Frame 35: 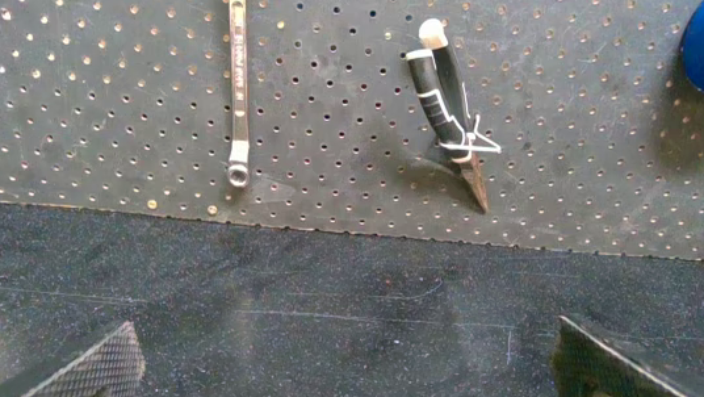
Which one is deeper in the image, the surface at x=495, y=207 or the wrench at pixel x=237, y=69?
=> That would be the surface at x=495, y=207.
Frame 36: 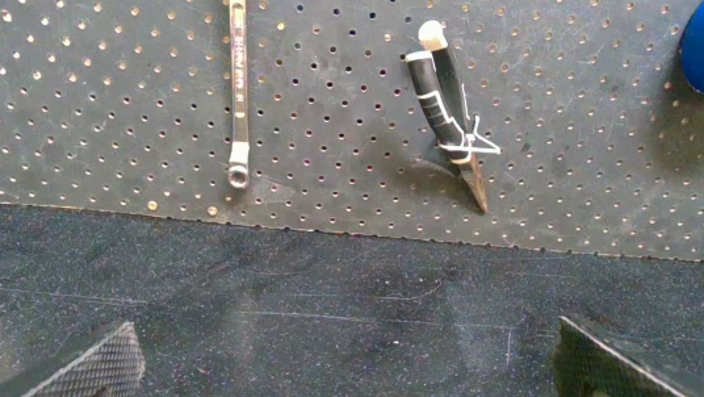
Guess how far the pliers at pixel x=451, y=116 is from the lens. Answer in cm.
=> It's 29.3 cm away.
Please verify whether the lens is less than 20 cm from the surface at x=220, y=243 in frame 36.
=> no
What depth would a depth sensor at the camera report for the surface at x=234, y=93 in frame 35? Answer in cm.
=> Roughly 31.5 cm.
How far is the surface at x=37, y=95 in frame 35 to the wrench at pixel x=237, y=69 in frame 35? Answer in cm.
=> Roughly 16.0 cm in a straight line.
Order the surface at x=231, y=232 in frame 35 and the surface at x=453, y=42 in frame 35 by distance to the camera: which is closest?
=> The surface at x=453, y=42 in frame 35 is nearer the lens.
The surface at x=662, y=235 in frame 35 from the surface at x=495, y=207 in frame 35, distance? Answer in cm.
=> Straight line: 16.0 cm.
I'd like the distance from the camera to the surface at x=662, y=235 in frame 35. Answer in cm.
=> Depth: 39.5 cm.
